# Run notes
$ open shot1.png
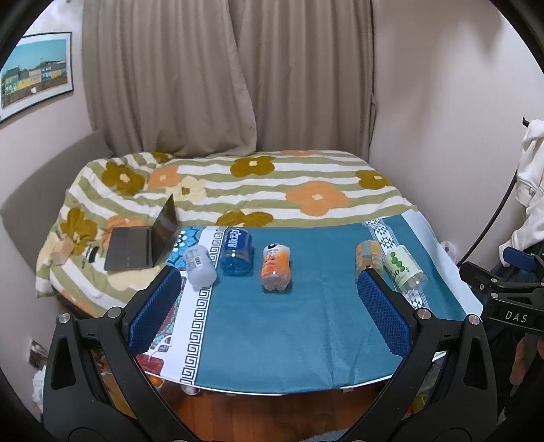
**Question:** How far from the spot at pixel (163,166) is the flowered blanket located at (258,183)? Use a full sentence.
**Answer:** The 3D distance between the flowered blanket located at (258,183) and the spot at pixel (163,166) comes to 72.2 centimetres.

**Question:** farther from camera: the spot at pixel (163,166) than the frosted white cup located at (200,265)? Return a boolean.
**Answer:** True

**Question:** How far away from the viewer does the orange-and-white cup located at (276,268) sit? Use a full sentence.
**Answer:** The camera depth at the orange-and-white cup located at (276,268) is 37.1 centimetres.

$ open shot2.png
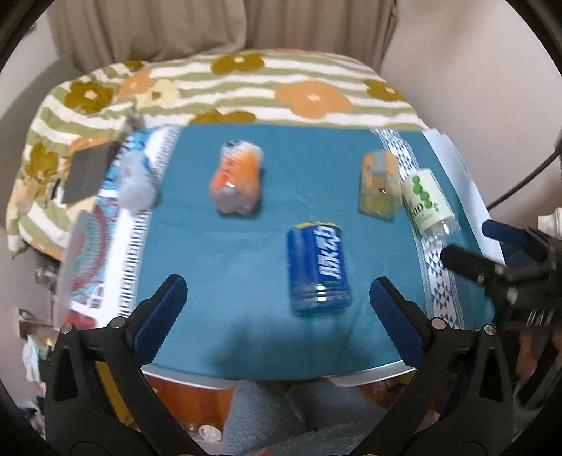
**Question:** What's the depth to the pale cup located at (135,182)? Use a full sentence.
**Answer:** The estimated depth of the pale cup located at (135,182) from the camera is 23.6 centimetres.

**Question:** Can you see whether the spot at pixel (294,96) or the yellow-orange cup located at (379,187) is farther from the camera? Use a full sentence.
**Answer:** Checking the spot at pixel (294,96) against the yellow-orange cup located at (379,187), the farther from the camera turns out to be the spot at pixel (294,96).

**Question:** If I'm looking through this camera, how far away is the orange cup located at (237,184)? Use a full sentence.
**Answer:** The distance from the camera to the orange cup located at (237,184) is 23.8 centimetres.

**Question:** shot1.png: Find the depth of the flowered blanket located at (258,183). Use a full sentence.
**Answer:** The distance from the camera to the flowered blanket located at (258,183) is 107.1 centimetres.

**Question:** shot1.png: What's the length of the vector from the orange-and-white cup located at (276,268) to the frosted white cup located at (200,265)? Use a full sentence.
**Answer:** The distance of the orange-and-white cup located at (276,268) from the frosted white cup located at (200,265) is about 14.5 centimetres.

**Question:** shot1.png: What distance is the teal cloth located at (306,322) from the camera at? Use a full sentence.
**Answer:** From where the picture was taken, the teal cloth located at (306,322) is about 33.3 centimetres away.

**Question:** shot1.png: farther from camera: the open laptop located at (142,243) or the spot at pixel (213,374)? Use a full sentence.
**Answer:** Between the open laptop located at (142,243) and the spot at pixel (213,374), the one lying at greater depth is the open laptop located at (142,243).

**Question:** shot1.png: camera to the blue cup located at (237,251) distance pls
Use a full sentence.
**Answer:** Seen from the camera, the blue cup located at (237,251) lies at a depth of 40.4 centimetres.

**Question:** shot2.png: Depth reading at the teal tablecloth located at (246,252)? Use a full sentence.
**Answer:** In camera coordinates, the teal tablecloth located at (246,252) has a depth of 25.7 centimetres.

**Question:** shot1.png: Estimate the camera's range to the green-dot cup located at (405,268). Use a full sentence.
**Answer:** Judging by eye, the green-dot cup located at (405,268) is 34.6 centimetres from the camera.

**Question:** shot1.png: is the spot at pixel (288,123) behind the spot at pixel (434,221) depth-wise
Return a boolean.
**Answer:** True

